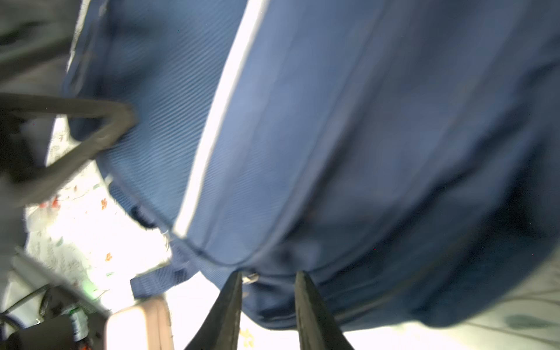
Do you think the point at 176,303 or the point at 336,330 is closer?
the point at 336,330

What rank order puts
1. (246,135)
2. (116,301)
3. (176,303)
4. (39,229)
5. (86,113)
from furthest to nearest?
(39,229), (116,301), (176,303), (86,113), (246,135)

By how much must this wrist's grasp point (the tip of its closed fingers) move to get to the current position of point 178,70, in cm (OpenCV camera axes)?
(-4.4, -9.6, 0.2)

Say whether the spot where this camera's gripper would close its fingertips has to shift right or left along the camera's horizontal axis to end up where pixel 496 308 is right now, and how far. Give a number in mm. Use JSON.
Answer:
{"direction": "right", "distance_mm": 139}

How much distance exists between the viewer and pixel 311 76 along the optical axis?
7.1 centimetres

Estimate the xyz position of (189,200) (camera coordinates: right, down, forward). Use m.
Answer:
(-0.045, 0.016, 0.110)

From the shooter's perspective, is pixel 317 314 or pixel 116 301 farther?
pixel 116 301

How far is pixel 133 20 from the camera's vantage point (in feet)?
0.350

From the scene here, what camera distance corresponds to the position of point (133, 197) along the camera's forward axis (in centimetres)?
12.6

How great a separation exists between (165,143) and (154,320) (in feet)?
0.671

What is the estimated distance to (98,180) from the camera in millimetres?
323

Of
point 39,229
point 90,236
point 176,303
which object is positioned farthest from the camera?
point 39,229

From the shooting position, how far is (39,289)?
346 millimetres

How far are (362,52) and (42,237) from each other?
1.924ft

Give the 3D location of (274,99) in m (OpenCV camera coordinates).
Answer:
(0.001, -0.026, 0.078)

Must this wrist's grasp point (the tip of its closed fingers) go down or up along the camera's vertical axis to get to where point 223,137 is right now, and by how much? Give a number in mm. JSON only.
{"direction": "up", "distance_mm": 65}

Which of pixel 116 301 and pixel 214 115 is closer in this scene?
pixel 214 115

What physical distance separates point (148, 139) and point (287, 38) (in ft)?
0.294

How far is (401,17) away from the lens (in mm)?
61

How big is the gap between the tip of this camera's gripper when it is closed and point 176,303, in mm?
189

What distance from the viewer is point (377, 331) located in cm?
14.3

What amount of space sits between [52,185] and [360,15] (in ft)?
0.554

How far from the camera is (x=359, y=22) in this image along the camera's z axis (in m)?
0.063

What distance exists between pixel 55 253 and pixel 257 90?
1.619ft

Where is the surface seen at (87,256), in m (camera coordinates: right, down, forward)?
(-0.288, 0.127, 0.308)

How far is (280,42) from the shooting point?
0.072 metres

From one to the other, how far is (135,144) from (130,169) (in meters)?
0.016
